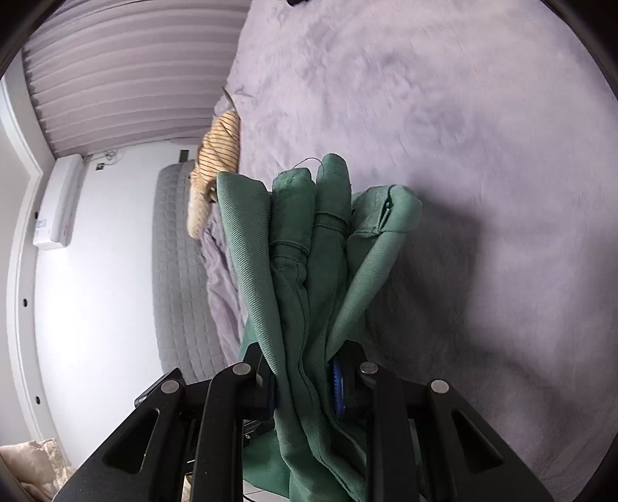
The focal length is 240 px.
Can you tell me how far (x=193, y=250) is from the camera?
139.0 centimetres

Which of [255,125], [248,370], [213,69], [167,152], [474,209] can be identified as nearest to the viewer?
[248,370]

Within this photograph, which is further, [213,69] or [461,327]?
[213,69]

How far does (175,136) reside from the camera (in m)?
1.793

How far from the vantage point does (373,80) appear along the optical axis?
6.14 inches

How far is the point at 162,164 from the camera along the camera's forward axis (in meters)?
1.723

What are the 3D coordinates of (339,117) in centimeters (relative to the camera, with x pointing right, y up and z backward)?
(3.4, 13.8, -20.7)

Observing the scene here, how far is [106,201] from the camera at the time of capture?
4.647ft

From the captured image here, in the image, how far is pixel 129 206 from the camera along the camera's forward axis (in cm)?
150.7

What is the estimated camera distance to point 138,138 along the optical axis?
1.590m

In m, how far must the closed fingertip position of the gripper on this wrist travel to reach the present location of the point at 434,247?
0.090

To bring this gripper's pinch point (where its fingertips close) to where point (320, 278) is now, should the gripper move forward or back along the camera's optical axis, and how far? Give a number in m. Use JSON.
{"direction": "back", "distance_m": 0.036}

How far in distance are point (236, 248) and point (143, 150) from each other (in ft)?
7.836

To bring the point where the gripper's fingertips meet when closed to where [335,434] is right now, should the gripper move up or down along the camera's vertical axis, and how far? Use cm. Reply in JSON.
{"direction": "down", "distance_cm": 4.1}

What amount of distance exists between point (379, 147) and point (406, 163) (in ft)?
0.104

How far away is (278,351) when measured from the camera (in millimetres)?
77

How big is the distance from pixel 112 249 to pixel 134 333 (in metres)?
0.654

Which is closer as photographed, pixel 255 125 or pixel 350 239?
pixel 350 239

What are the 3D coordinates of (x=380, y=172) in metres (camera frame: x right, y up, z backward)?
(0.057, 0.064, -0.167)

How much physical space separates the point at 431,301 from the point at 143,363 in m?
1.774

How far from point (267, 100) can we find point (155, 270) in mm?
1303

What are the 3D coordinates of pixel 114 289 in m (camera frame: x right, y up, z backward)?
(-1.381, -0.242, -1.292)

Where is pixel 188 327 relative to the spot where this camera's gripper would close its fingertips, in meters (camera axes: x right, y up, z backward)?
(-0.694, -0.384, -1.113)

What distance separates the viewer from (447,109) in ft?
0.344

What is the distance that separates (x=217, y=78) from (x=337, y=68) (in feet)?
5.802

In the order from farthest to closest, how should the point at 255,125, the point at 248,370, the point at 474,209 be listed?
the point at 255,125, the point at 474,209, the point at 248,370
